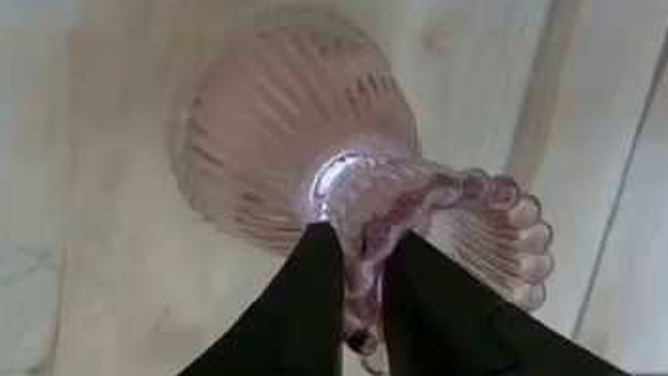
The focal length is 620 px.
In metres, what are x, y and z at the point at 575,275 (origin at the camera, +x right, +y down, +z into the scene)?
(0.085, 0.030, 0.223)

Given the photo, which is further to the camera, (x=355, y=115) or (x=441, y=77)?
(x=441, y=77)

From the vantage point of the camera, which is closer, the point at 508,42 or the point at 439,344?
the point at 439,344

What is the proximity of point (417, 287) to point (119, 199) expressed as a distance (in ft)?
0.404

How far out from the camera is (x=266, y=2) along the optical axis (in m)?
0.171

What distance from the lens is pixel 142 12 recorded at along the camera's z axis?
6.51 inches

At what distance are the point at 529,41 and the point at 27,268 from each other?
166 mm

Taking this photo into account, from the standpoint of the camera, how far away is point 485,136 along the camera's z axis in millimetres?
198

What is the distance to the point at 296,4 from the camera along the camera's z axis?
6.81 inches

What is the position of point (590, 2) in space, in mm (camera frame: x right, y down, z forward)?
(79, -57, 191)

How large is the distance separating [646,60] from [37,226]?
0.195 m

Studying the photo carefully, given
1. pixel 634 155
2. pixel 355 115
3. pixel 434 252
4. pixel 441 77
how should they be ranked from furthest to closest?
pixel 634 155 → pixel 441 77 → pixel 355 115 → pixel 434 252

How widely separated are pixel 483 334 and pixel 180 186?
0.426ft

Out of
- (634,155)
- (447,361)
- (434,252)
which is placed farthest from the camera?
(634,155)

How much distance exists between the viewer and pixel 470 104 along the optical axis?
0.635 feet

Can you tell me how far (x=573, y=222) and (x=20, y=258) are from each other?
17.7cm

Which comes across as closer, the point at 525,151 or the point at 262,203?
the point at 262,203

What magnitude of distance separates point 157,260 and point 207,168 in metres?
0.036

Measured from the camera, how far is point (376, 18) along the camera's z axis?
179 millimetres

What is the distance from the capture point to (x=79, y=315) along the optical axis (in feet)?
0.622

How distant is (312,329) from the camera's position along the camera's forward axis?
0.070 m

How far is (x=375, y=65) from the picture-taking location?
173mm

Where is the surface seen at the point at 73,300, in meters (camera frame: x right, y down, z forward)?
(-0.079, 0.034, 0.187)
